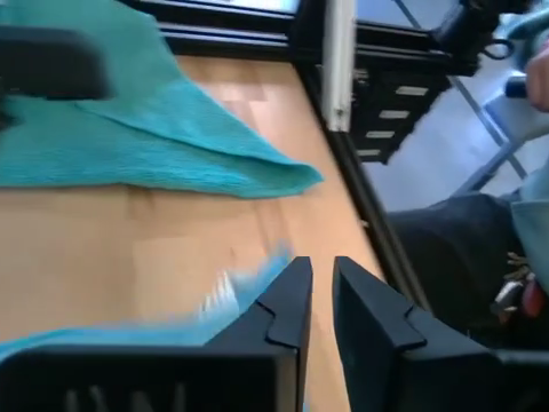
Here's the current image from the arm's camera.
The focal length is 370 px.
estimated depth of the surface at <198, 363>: 35 millimeters
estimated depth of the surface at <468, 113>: 1554 millimeters
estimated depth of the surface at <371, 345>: 73 millimeters
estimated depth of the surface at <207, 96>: 326 millimeters
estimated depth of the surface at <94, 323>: 228 millimeters
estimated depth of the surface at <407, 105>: 491 millimeters
